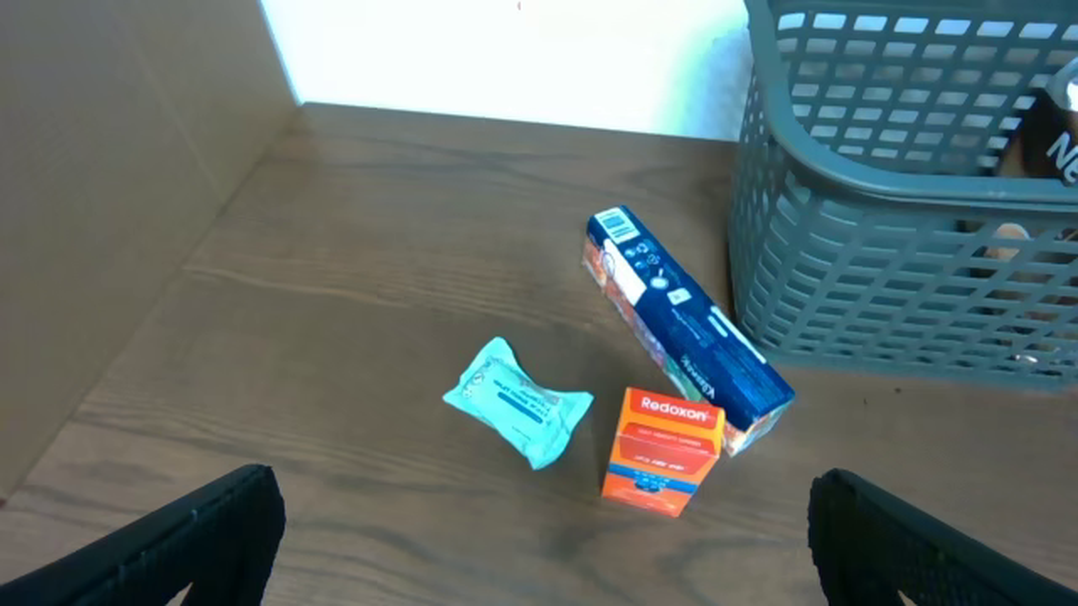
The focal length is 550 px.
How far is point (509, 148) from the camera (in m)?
0.765
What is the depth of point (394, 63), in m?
0.765
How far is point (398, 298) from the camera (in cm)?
61.5
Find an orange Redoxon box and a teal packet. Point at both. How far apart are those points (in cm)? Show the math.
Orange Redoxon box: pixel (667, 443), depth ≈ 36.5 cm
Teal packet: pixel (533, 413), depth ≈ 48.7 cm
Gap in the image plane ≈ 9.2 cm
Depth gap = 48.7 − 36.5 = 12.2 cm
Distance = √(gap in the image plane² + depth gap²) = √(9.2² + 12.2²) = 15.3 cm
